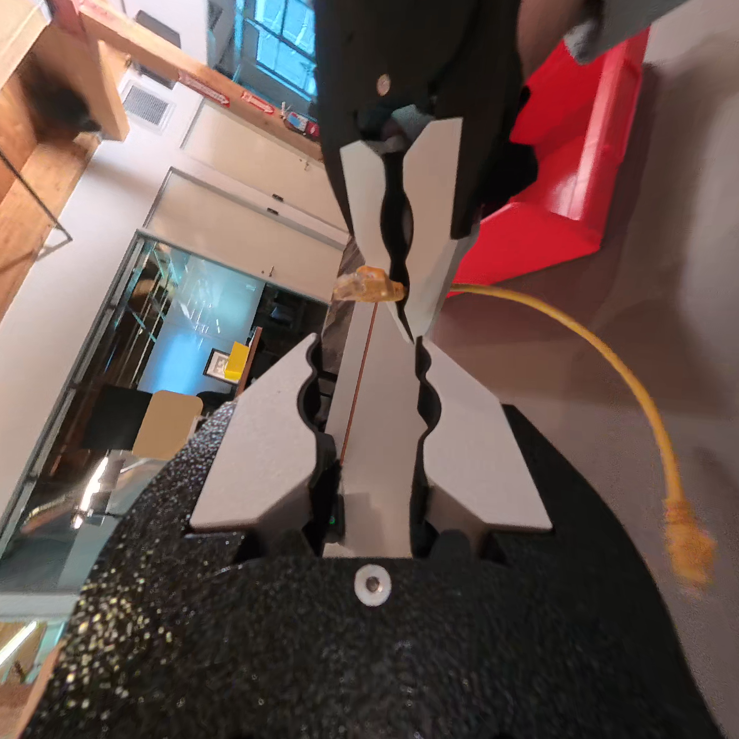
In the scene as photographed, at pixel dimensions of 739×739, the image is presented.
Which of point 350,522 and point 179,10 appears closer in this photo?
point 350,522

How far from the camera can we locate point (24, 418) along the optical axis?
2.971 meters

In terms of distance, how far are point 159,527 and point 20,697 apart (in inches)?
130.73

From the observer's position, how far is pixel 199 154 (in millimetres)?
4069

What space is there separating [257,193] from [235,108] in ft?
4.210

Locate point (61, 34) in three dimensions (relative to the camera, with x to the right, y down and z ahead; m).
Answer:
(-2.669, -2.902, 2.682)

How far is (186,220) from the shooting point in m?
3.908

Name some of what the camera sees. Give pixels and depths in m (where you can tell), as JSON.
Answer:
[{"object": "free plug", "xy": [688, 544], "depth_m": 0.141}, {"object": "cord", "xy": [604, 349]}, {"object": "red bin", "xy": [567, 180]}, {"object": "grey table", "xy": [659, 400]}]

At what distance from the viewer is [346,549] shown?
20.30 inches

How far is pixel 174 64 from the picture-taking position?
2771 millimetres

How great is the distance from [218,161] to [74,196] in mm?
1692

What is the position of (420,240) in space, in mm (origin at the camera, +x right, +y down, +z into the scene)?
(23, -58, 140)

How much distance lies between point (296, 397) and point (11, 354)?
4.506 m

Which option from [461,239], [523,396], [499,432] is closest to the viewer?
[499,432]

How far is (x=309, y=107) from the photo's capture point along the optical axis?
4.484 metres

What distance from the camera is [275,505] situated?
2.57 inches

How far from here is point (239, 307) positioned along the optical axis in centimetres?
405.3

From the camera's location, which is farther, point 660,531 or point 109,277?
point 109,277
